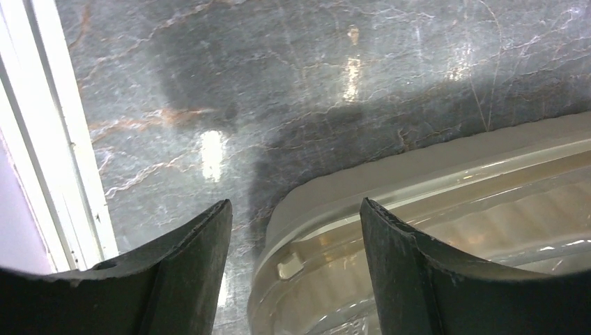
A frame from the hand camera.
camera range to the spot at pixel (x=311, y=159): 0.210 m
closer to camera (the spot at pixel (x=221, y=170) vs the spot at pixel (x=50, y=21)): the spot at pixel (x=50, y=21)
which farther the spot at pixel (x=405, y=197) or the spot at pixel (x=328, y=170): the spot at pixel (x=328, y=170)
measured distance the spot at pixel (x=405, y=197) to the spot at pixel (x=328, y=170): 0.060 m
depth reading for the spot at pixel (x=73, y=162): 0.186 m
